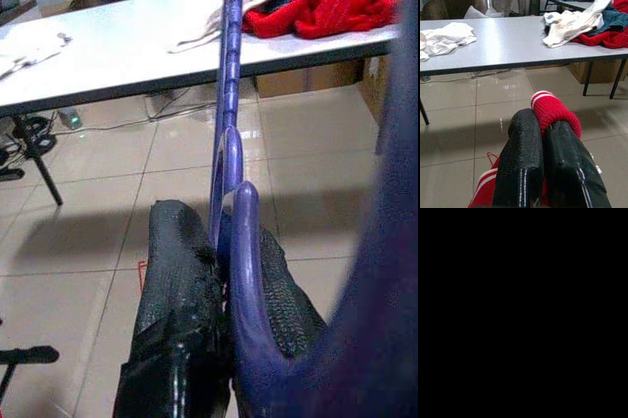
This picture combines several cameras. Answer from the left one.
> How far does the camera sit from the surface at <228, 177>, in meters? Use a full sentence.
The depth of the surface at <228, 177> is 0.097 meters.
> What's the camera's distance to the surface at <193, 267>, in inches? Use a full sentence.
The distance from the camera to the surface at <193, 267> is 2.6 inches.
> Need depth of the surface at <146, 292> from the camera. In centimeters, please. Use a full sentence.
The distance between the lens and the surface at <146, 292> is 6.5 centimeters.
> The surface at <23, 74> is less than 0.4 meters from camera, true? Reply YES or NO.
NO
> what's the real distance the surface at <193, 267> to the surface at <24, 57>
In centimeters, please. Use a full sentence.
From the surface at <193, 267> to the surface at <24, 57> it is 71.8 centimeters.
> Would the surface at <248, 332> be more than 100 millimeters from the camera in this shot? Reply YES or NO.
NO
